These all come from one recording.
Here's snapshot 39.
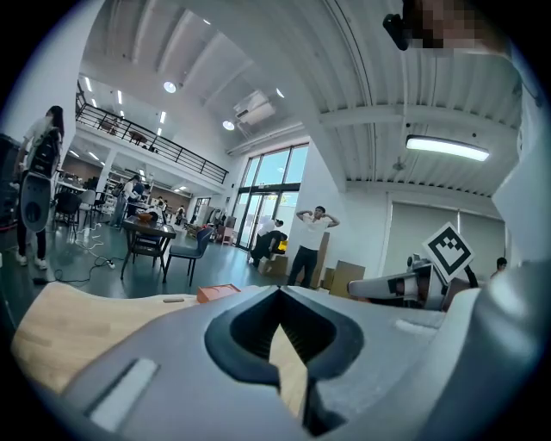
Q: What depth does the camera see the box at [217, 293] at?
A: 66 cm
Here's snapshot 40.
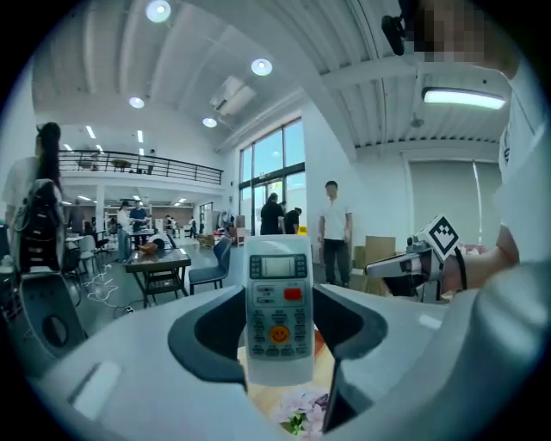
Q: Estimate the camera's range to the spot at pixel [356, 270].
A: 242 cm
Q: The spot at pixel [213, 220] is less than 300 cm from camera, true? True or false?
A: false
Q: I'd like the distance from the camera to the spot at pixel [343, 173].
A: 262 cm
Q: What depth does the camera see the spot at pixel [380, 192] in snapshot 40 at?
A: 217 cm
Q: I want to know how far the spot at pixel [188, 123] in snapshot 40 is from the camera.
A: 427 cm
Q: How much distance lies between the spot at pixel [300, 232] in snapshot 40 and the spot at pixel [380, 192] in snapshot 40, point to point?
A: 211 cm
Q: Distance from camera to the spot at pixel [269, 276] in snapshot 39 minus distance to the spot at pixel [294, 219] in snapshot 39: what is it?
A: -77 cm
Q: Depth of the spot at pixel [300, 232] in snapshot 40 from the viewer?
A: 346 cm
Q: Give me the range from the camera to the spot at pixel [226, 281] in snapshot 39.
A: 193 cm
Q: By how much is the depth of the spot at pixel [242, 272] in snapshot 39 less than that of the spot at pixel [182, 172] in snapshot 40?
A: 201 cm
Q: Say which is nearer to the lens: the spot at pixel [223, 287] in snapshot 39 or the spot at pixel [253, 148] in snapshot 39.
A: the spot at pixel [223, 287] in snapshot 39
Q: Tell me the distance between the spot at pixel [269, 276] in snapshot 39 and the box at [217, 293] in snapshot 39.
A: 226 cm
